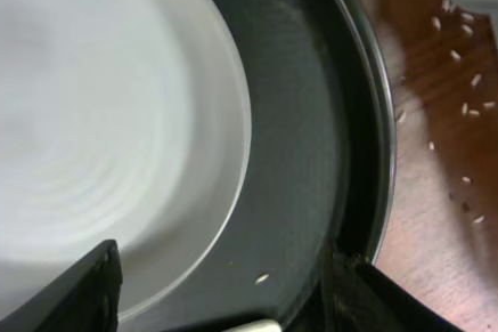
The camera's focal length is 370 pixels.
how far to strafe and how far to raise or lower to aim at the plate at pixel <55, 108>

Left 0.076 m and up 0.006 m.

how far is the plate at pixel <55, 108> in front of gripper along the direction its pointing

0.083 m.

